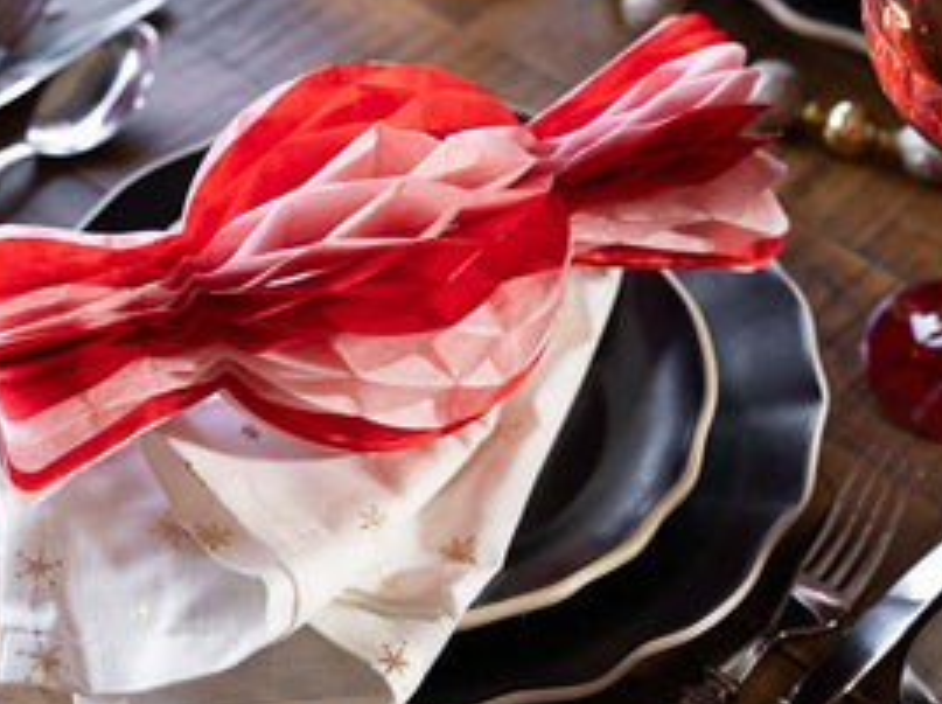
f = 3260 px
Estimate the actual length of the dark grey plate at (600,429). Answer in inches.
8 inches
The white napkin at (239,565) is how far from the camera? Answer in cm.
97 centimetres
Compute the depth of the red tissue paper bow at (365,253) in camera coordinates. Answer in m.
0.99 metres
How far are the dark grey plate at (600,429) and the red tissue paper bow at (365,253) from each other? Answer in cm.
12 centimetres
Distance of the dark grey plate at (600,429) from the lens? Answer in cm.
107 centimetres
